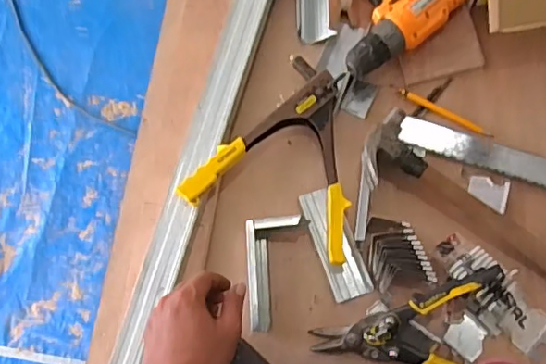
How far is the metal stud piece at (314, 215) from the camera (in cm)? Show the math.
Opposite edges: (314, 190), (356, 299)
Real span across the line of sight ≈ 15.2 cm
Apparent span = √((356 − 314)² + (299 − 190)²) = 117 px
Focal length ≈ 550 px
Depth = focal length × real span ÷ apparent span = 550 × 15.2 ÷ 117 = 71.5 cm
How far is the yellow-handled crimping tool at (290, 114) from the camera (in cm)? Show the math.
Opposite edges: (330, 74), (330, 262)
Real span across the line of sight ≈ 24.6 cm
Apparent span = 262 − 74 = 188 px
Depth = focal length × real span ÷ apparent span = 550 × 24.6 ÷ 188 = 72.0 cm
